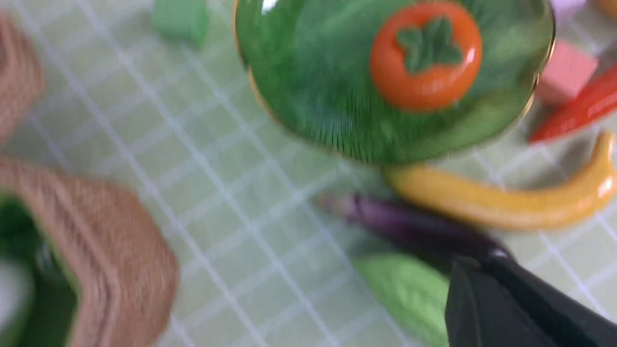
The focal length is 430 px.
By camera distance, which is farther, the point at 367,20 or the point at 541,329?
the point at 367,20

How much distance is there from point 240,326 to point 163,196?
12.6 cm

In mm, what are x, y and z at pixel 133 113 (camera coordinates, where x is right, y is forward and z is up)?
(-157, 385, 57)

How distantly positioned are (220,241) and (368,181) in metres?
0.135

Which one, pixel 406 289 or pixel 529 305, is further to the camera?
pixel 406 289

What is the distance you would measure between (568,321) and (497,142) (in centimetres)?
31.6

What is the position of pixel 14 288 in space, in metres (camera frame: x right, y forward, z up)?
(-0.206, 0.302, -0.076)

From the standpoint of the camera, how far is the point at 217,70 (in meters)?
0.390

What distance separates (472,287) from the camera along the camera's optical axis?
0.098 m

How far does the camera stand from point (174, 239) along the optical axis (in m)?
0.364

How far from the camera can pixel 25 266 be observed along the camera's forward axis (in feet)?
1.042

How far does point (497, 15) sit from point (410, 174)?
153 mm

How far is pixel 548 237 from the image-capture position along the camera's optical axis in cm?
36.3

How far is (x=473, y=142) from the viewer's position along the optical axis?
1.052 ft

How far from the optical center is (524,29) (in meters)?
0.344

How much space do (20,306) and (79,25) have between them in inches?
9.83

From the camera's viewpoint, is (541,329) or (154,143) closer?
(541,329)

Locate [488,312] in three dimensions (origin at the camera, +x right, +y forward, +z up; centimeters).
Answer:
(3.6, 9.0, -2.7)

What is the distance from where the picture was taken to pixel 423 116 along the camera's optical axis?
1.130 ft

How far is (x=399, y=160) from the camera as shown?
0.325 m

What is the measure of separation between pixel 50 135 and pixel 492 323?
402 mm
